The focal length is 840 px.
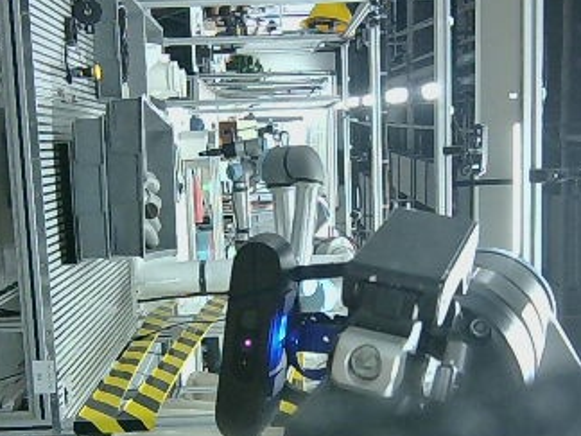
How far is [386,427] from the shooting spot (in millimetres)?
112

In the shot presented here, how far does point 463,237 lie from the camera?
0.244 m

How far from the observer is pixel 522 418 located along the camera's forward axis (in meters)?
0.133

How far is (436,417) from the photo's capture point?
0.119 metres

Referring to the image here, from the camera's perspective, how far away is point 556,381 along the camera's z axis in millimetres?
142

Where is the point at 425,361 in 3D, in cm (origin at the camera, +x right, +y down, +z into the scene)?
(3.7, 3.9, 22.9)

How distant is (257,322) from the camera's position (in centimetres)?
34.5

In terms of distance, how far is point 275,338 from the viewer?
0.327m

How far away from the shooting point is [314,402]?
0.794ft

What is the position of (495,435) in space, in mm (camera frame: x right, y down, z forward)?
(32, 34, 128)

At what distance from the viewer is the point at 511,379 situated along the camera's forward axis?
0.227 m
